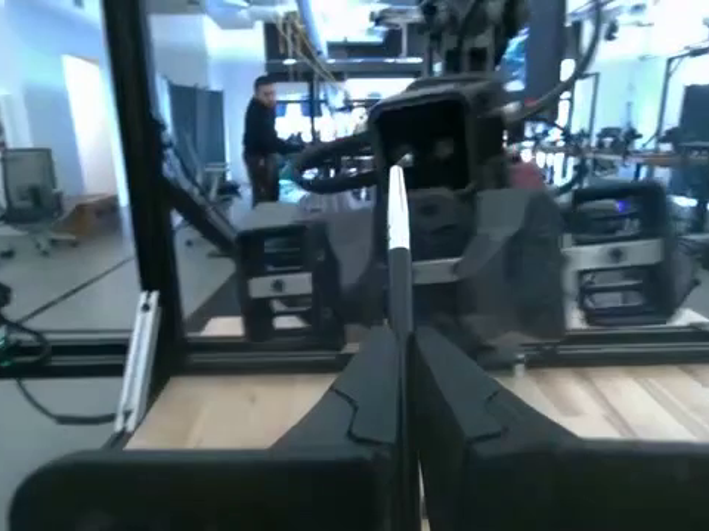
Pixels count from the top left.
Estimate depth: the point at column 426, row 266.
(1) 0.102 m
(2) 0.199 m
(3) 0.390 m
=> 2
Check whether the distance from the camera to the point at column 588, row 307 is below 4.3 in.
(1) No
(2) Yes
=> 1
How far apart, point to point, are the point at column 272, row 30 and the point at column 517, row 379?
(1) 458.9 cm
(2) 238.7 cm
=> 1
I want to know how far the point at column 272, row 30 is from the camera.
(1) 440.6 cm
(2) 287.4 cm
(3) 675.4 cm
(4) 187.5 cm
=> 1
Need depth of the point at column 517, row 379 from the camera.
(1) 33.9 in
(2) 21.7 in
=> 2
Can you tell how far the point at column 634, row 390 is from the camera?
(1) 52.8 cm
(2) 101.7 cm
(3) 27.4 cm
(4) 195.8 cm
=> 1
